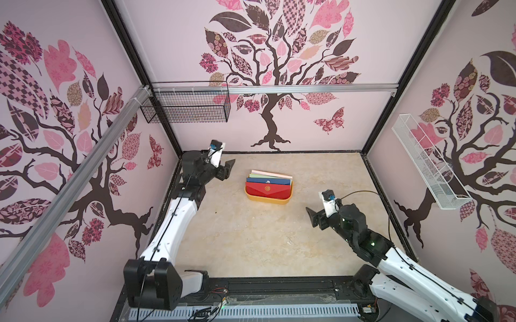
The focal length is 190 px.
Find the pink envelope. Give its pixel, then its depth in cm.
(262, 173), 104.8 cm
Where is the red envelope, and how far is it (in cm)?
(262, 190), 94.8 cm
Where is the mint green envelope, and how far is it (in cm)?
(251, 175), 102.6 cm
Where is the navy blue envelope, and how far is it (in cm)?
(277, 181), 98.5 cm
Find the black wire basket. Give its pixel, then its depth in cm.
(156, 108), 101.0 cm
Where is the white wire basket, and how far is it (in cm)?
(439, 180), 76.0 cm
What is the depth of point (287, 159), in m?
1.205
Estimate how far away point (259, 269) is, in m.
0.810
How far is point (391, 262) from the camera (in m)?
0.508
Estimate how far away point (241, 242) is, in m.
0.884
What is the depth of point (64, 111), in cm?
54.8
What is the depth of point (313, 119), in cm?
111.6
